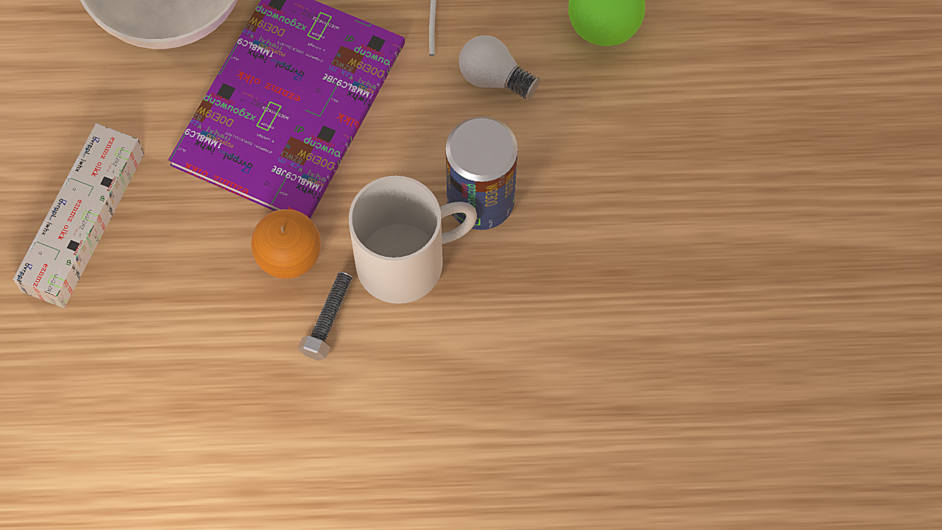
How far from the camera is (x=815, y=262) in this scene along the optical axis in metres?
1.71

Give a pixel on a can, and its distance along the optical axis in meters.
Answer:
[482, 170], 1.614 meters

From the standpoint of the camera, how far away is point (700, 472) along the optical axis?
1.64 metres

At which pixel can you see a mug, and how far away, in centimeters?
(401, 231), 171.9 centimeters

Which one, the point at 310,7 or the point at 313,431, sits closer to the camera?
the point at 313,431

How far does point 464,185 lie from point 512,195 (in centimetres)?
7.4

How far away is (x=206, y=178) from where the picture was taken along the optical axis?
174.1cm

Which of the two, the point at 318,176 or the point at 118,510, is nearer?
the point at 118,510

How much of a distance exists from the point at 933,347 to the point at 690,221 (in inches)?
10.17

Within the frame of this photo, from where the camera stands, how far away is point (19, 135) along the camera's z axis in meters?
1.76

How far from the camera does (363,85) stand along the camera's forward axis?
176.8 centimetres

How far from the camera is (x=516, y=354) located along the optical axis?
167.7 centimetres

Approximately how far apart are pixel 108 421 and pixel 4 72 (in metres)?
0.39

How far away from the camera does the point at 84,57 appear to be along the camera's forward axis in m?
1.79

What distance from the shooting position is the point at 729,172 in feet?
5.73

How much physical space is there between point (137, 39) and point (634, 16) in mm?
487

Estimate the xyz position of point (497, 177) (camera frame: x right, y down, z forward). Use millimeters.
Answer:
(24, -80, 1615)

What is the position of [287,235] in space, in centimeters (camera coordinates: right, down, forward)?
(-17.1, -2.8, 165.6)
